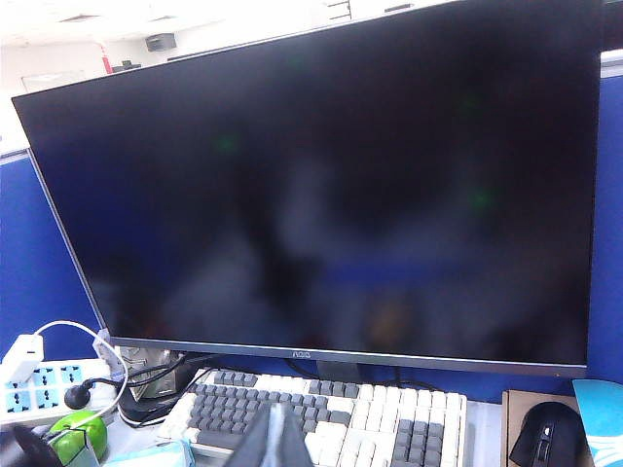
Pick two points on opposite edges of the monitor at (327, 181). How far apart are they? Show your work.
Physical size ≈ 59.0 cm
Endpoints: (43, 177), (593, 185)
Apparent size = √((593 - 43)² + (185 - 177)²) = 550 px
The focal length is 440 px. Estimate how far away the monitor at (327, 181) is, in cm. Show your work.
Depth = focal length × physical size / apparent size = 440 × 59.0 / 550 = 47.2 cm
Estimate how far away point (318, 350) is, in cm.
55.1
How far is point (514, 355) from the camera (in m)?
0.47
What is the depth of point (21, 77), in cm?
527.9
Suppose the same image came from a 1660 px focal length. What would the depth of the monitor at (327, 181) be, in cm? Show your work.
Depth = focal length × physical size / apparent size = 1660 × 59.0 / 550 = 178.1 cm
